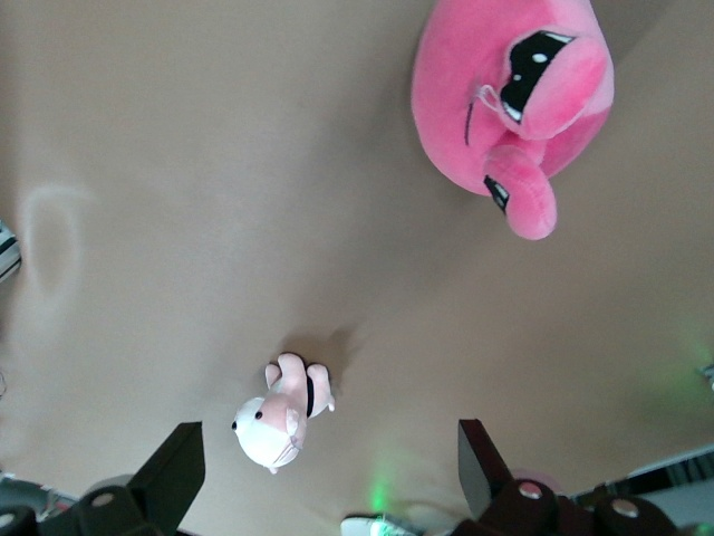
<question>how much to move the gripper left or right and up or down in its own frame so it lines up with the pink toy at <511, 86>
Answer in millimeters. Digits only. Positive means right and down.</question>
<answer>+98, -154</answer>
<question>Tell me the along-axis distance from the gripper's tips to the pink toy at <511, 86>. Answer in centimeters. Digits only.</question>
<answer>9.9</answer>
